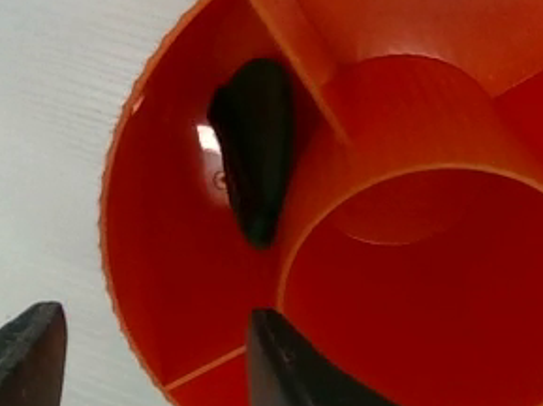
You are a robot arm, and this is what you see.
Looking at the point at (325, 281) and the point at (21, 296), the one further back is the point at (21, 296).
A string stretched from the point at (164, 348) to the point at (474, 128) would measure 0.09 m.
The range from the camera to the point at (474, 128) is 0.15 m.
